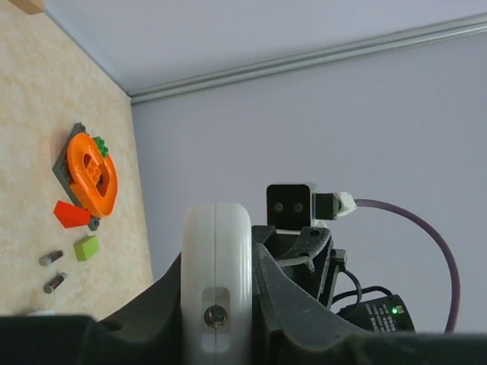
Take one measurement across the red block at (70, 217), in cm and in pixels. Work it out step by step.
Real span ≈ 4.9 cm
Opposite edges: (53, 211), (88, 223)
Span in the image = sqrt((88 - 53)^2 + (223 - 211)^2) = 37 px
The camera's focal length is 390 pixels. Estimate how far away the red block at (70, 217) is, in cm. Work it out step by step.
Depth = focal length * real span / span in the image = 390 * 4.9 / 37 = 51.6 cm
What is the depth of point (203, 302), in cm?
8.8
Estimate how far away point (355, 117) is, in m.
0.914
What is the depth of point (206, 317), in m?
0.087
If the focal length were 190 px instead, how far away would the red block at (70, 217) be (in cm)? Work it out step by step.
Depth = focal length * real span / span in the image = 190 * 4.9 / 37 = 25.2 cm
